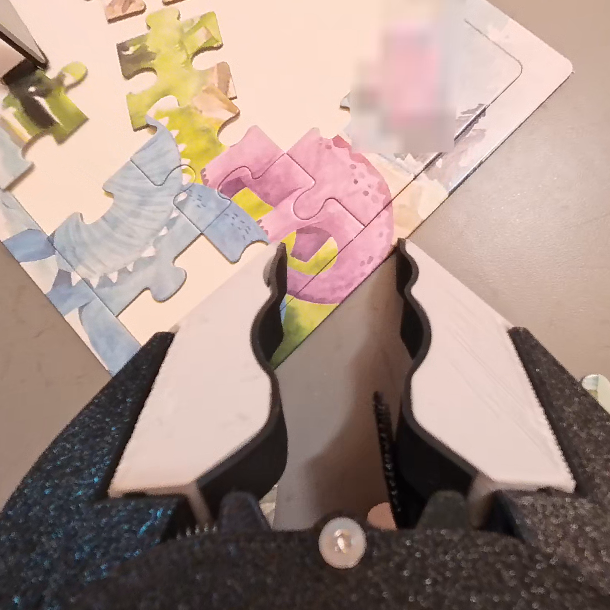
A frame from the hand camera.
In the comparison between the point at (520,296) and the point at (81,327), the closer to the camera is the point at (520,296).
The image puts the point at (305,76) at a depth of one hundred sixty-eight millimetres.
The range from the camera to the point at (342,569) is fifty-three millimetres.
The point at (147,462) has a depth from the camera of seventy millimetres.
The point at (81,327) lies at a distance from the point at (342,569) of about one hundred fifty-two millimetres.
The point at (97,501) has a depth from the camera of sixty-five millimetres.
